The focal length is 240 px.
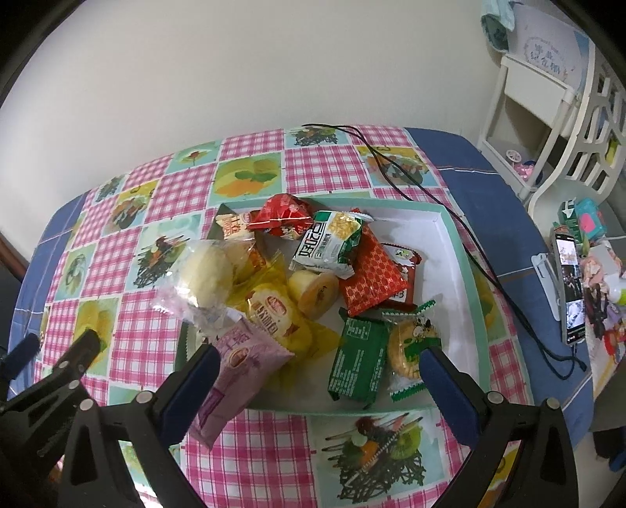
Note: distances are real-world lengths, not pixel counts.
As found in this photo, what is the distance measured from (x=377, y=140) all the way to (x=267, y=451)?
1.620 ft

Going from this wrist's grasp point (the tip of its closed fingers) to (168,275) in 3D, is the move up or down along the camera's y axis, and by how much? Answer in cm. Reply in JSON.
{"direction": "up", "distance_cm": 3.6}

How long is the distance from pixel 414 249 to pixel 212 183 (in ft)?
1.04

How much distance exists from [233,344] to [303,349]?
0.05 m

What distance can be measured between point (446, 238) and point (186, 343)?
0.31 meters

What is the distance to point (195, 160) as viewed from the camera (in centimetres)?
38.7

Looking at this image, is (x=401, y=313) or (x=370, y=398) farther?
(x=401, y=313)

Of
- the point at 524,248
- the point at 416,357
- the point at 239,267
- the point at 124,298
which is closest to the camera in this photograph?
the point at 416,357

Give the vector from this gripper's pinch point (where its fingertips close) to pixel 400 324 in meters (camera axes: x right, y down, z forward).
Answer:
(0.066, 0.003, 0.054)

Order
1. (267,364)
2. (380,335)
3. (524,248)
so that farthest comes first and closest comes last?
(524,248) > (380,335) > (267,364)

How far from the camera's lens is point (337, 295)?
0.789ft

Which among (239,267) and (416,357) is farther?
(239,267)

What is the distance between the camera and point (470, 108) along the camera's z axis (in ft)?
1.29

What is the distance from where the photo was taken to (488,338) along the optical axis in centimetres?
21.3

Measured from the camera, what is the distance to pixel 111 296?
0.829 feet

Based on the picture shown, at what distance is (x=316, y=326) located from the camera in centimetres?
18.7

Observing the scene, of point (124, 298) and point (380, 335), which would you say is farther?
point (124, 298)

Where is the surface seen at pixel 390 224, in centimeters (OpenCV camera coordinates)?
(9.2, -6.3, 28.9)

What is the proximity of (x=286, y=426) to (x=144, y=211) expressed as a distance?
1.293 ft

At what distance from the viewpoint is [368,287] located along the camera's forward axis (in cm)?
21.5

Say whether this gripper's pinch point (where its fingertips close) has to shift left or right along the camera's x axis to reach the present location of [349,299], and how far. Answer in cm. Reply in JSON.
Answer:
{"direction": "right", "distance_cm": 2.8}

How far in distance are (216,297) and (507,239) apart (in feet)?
1.30

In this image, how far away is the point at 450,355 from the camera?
0.675 feet

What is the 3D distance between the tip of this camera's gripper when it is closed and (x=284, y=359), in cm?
4.4

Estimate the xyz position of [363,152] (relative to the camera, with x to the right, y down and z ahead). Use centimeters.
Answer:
(7.9, -21.0, 37.1)

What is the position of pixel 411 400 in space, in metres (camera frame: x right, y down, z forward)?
(0.086, 0.114, 0.186)

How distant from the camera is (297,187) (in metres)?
0.33
